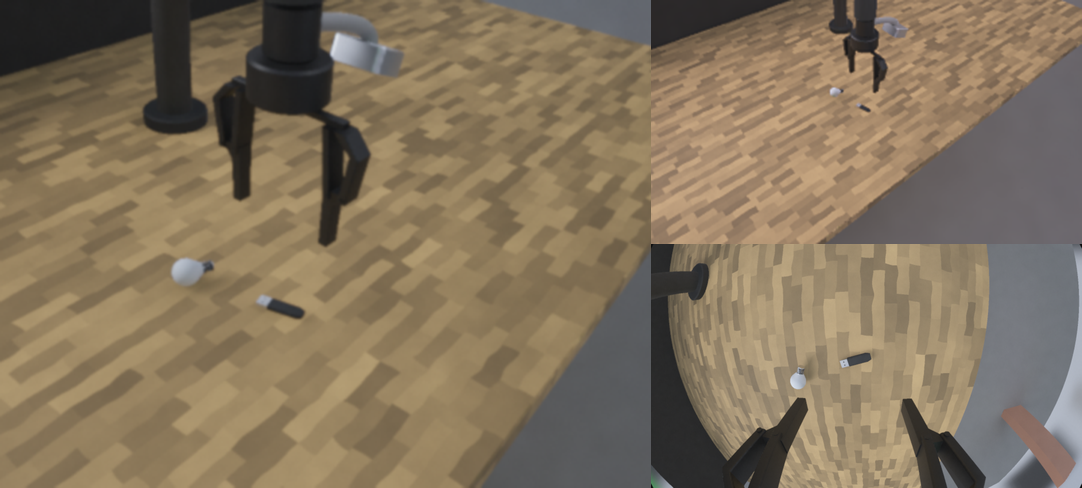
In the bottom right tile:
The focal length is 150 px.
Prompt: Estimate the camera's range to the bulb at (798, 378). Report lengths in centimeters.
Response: Around 22.5 centimeters

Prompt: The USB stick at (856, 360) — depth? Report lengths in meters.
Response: Around 0.230 meters

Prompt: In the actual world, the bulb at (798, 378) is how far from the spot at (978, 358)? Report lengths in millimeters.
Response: Around 325 millimeters

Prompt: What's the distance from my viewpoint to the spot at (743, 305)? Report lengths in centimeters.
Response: Around 19.8 centimeters

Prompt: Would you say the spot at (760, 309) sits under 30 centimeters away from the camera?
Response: Yes

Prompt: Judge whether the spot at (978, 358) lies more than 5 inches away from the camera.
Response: Yes

